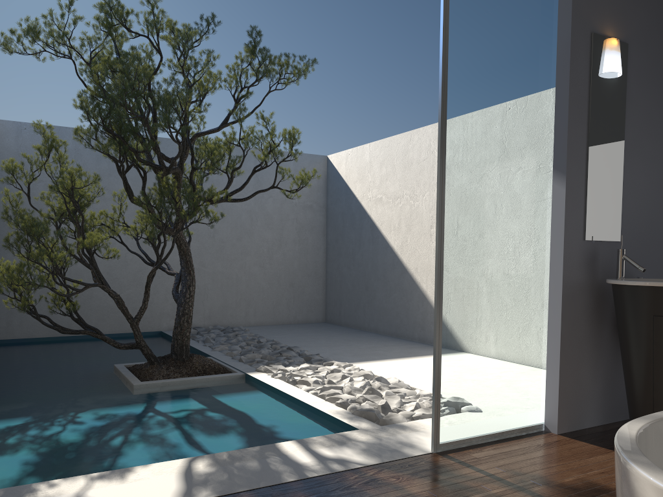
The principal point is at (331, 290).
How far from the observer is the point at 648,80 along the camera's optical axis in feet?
12.5

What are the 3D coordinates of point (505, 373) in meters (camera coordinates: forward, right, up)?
(3.47, 1.05, -0.50)

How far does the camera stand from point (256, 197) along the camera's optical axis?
8.84 meters

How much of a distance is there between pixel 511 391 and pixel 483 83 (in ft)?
6.00

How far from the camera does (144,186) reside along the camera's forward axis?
5087mm

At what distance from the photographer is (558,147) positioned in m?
3.52

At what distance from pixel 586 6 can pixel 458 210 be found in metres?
1.55

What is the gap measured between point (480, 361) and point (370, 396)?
1198 millimetres

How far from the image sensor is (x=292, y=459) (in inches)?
122

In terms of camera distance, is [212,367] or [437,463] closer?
[437,463]

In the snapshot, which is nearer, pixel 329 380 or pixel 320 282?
pixel 329 380

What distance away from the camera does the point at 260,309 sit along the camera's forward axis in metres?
8.99

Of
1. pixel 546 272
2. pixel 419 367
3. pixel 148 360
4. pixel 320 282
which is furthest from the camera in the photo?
pixel 320 282

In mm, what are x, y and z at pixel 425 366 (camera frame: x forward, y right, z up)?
(5771, 943, -772)

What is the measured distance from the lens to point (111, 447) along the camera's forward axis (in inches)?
134

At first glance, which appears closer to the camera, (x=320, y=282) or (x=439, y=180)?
(x=439, y=180)

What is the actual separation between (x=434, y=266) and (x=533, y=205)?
363cm

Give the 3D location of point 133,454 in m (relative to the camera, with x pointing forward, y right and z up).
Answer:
(3.28, -1.13, -0.94)

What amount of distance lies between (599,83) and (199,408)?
3507 millimetres

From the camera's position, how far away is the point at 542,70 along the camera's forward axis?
3488 millimetres

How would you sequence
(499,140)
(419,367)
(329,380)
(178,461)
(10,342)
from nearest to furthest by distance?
(178,461), (499,140), (329,380), (419,367), (10,342)

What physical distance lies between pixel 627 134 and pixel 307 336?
5.00m

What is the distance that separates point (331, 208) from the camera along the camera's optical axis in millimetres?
9312
